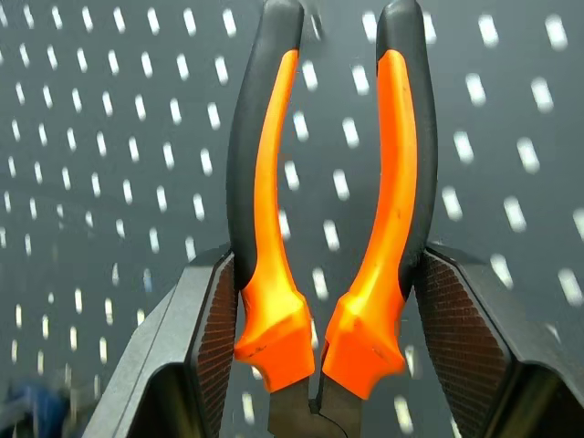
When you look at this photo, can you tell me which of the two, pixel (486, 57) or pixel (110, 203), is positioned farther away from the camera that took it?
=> pixel (110, 203)
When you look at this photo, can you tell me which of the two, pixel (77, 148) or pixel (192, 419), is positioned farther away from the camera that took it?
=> pixel (77, 148)
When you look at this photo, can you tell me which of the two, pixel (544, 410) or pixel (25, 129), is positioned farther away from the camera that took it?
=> pixel (25, 129)
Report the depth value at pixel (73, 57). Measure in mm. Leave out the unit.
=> 185
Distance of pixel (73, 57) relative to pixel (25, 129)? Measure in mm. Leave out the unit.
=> 47
